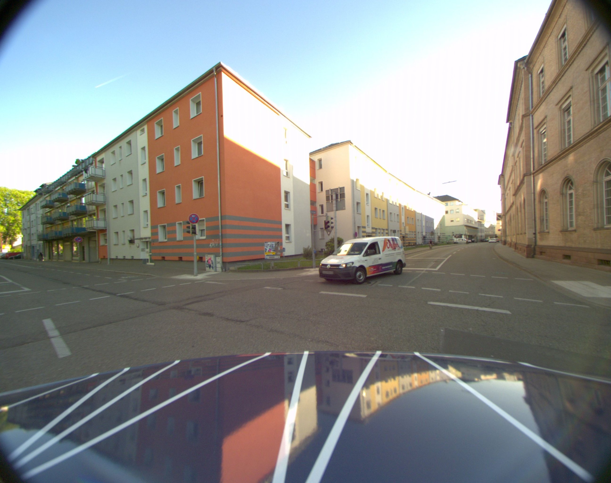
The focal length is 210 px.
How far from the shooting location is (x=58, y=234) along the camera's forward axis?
30.3 metres

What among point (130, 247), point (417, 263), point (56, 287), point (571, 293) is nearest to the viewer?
point (571, 293)

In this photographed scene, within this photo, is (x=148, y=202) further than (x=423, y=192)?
No

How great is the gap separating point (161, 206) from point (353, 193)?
1806 centimetres

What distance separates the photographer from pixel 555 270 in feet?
32.9

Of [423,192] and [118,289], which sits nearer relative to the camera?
[118,289]

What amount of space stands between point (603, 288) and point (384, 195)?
88.7 feet

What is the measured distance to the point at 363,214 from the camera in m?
25.5

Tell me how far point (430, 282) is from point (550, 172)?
12.1 meters

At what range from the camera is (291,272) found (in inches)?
498

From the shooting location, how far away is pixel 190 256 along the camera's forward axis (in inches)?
588

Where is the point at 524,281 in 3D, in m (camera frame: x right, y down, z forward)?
(8.55, 1.48, 8.40)

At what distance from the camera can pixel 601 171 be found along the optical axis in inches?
354

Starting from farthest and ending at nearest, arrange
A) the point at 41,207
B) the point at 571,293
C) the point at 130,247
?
the point at 41,207 → the point at 130,247 → the point at 571,293

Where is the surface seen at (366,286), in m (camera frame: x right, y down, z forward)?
(2.23, 1.58, 7.94)

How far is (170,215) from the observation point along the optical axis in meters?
16.2

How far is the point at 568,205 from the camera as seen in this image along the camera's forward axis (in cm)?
1158

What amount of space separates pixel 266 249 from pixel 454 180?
2650 cm

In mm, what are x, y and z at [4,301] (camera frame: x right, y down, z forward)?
(-10871, 2080, 7709)

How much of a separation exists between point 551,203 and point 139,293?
2215 cm

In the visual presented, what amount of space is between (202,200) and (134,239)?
11.3 meters

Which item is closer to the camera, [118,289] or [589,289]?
[589,289]

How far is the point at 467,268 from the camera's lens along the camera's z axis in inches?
476
